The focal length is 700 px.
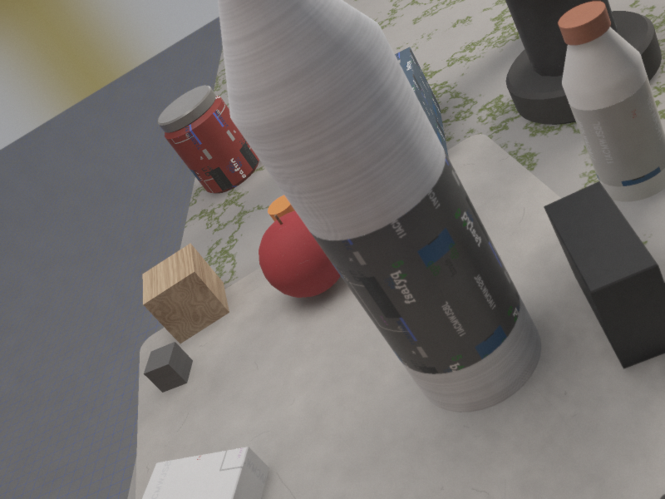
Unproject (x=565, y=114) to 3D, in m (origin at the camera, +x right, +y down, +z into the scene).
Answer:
(0.204, -0.118, 0.614)

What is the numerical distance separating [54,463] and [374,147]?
1780 millimetres

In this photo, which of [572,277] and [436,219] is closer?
[436,219]

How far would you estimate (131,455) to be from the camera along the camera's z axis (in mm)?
1692

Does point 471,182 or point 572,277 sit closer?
point 572,277

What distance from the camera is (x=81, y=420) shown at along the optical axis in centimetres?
192.3

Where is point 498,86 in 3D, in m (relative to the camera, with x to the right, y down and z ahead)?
(0.175, -0.172, 0.739)

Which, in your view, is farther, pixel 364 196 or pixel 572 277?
pixel 572 277

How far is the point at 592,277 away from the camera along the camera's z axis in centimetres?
38.3

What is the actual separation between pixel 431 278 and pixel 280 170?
101 millimetres

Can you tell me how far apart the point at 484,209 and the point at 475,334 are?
20.9cm

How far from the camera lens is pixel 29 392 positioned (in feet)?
7.205

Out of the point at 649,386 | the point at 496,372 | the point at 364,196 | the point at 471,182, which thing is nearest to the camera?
the point at 364,196

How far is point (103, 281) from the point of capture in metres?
2.532

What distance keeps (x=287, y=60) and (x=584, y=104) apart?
24.6 cm

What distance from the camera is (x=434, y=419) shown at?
455mm

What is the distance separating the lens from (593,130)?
484mm

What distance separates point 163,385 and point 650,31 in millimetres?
527

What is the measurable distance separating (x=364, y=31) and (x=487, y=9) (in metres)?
0.635

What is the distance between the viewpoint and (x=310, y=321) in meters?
0.601

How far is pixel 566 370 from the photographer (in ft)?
1.414

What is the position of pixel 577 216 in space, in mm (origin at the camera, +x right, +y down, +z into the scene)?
(148, -20, 425)

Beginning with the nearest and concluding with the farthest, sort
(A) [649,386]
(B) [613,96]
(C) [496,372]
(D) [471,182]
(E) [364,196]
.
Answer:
(E) [364,196]
(A) [649,386]
(C) [496,372]
(B) [613,96]
(D) [471,182]
